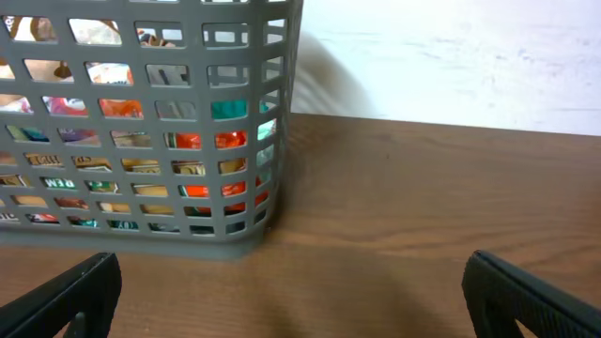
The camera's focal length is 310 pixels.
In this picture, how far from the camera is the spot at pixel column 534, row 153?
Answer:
50.2 centimetres from the camera.
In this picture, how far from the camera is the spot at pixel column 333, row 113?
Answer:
61.5 centimetres from the camera.
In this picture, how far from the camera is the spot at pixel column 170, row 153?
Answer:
20.7 centimetres from the camera.
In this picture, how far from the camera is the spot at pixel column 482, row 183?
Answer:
42.4 centimetres from the camera.
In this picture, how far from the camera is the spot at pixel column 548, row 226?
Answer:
35.3 centimetres from the camera.
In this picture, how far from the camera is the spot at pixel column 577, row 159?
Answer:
48.7 centimetres from the camera.
